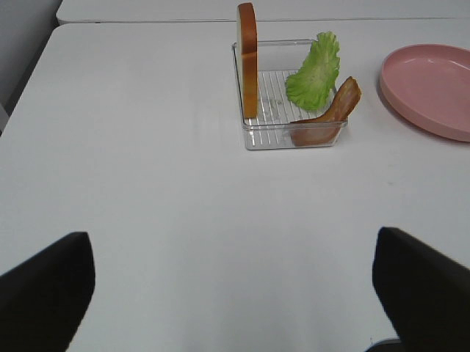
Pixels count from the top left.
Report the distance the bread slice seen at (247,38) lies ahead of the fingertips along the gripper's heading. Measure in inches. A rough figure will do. 14
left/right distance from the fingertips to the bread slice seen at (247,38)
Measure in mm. 22 to the right
